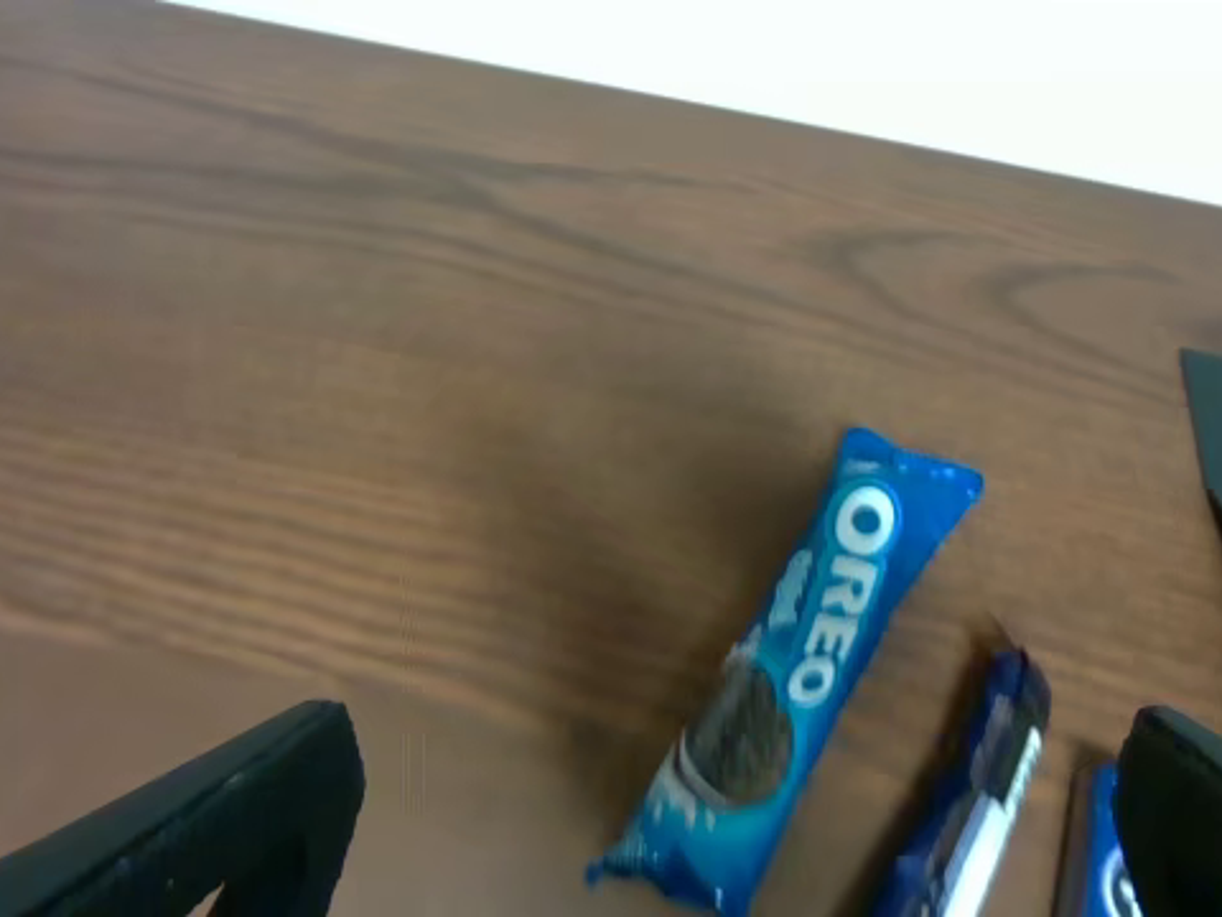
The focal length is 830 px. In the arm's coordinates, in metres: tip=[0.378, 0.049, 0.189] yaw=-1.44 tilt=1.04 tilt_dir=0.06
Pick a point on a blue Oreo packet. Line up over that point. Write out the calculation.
Blue Oreo packet: pixel (701, 839)
Going straight down, the gripper lands at: (661, 898)
Gap right in the picture: about 0.010 m
Gap up in the picture: about 0.014 m
Picture right, in the arm's axes = (cos(yaw), sin(yaw)) = (cos(-1.44), sin(-1.44)) = (0.130, -0.991)
Picture up, in the arm's axes = (-sin(yaw), cos(yaw)) = (0.991, 0.130)
Move = gap right * picture right + gap up * picture up = 0.010 * (0.130, -0.991) + 0.014 * (0.991, 0.130) = (0.015, -0.008) m
Goal = tip + move = (0.378, 0.049) + (0.015, -0.008) = (0.393, 0.041) m
Length of the move = sqrt(0.015^2 + (-0.008)^2) = 0.017 m
Already lined up (within 0.02 m)? 0.017 < 0.02, so yes
